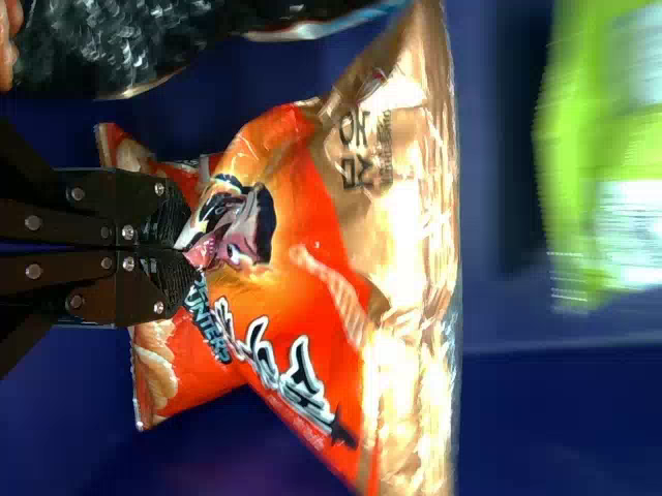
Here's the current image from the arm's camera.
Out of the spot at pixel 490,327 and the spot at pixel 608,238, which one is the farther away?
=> That's the spot at pixel 490,327.
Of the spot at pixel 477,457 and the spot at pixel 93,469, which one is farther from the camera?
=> The spot at pixel 93,469 sits farther back.
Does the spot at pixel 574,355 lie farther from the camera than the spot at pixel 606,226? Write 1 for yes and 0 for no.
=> 1
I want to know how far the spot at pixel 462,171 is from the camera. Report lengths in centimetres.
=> It's about 23 centimeters away.
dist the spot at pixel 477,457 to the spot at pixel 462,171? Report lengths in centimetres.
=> It comes to 14 centimeters.
